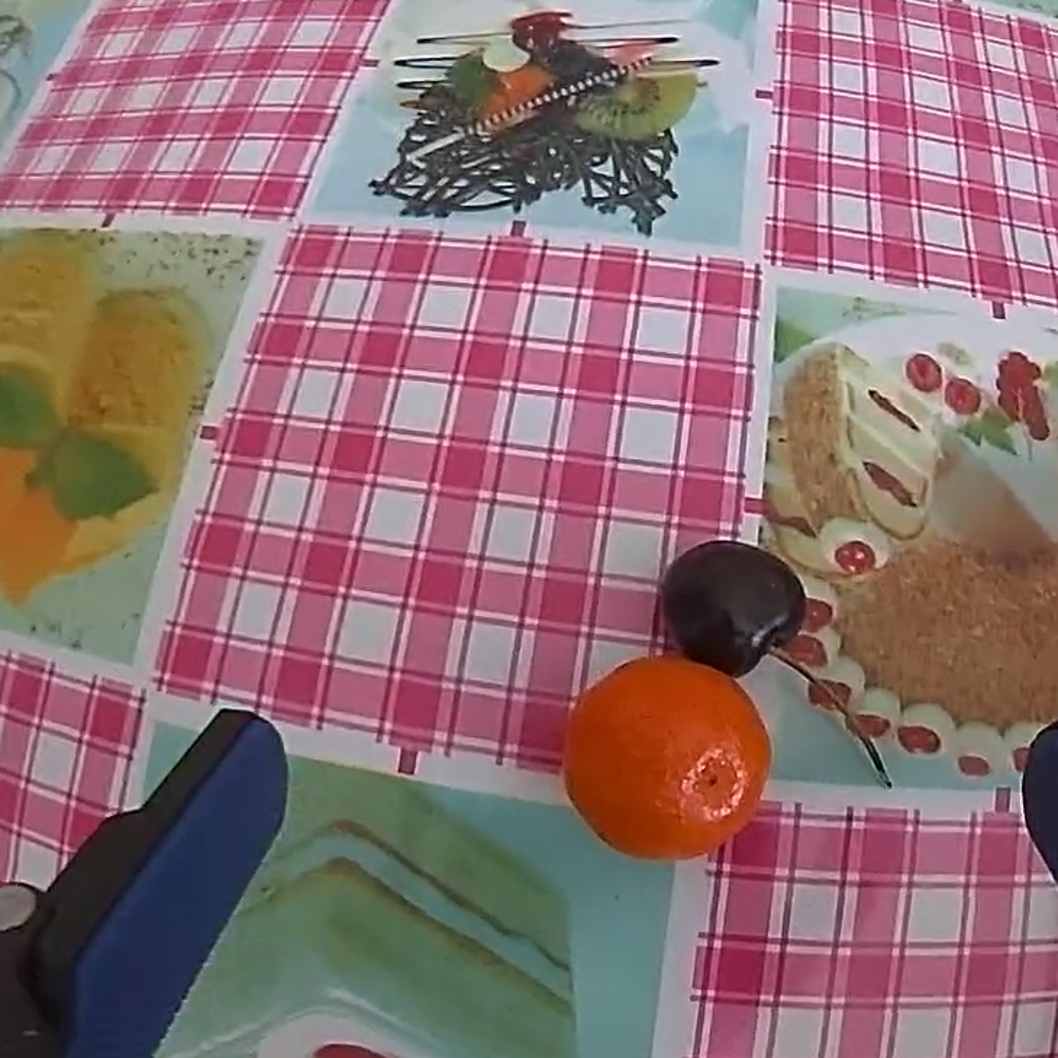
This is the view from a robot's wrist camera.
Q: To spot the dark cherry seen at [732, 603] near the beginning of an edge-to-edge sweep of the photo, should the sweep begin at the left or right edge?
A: Right
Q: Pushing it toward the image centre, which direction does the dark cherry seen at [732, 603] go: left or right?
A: Left
